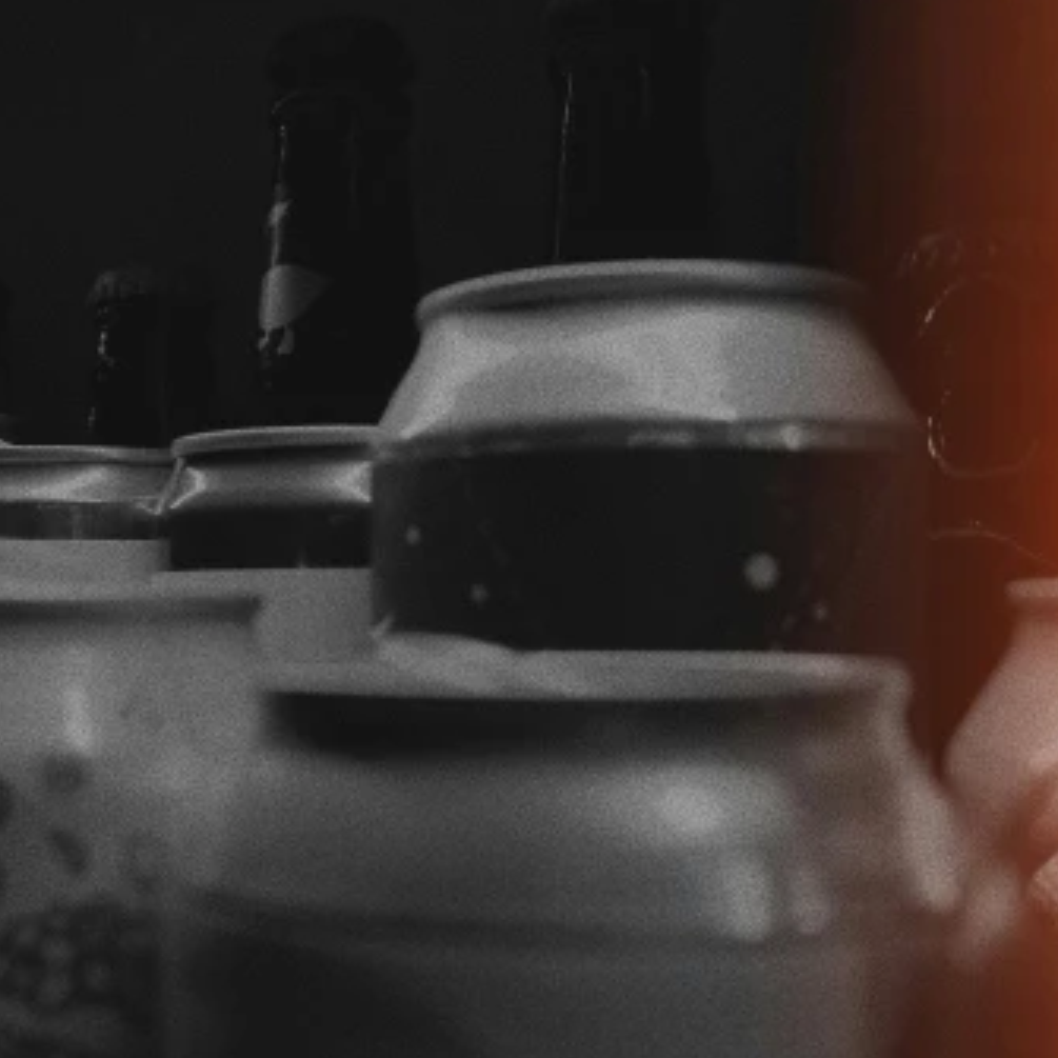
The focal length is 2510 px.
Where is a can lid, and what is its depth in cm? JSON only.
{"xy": [636, 285], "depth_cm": 32.1}
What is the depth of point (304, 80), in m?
0.42
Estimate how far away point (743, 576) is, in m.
0.31
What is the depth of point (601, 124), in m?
0.37
